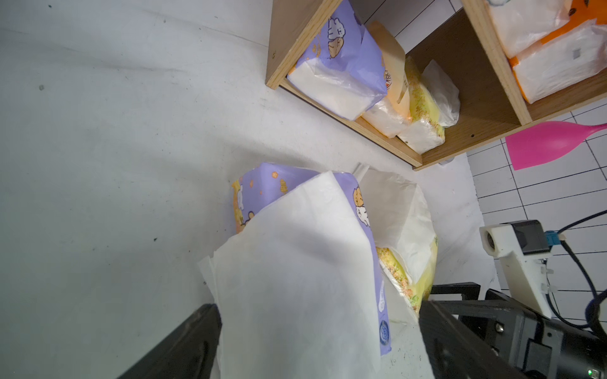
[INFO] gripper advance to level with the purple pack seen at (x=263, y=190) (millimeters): 53
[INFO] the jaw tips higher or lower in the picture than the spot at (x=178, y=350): higher
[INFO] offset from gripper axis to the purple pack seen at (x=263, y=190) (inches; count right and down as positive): -1.2, -1.2
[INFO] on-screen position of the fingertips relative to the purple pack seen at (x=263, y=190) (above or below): below
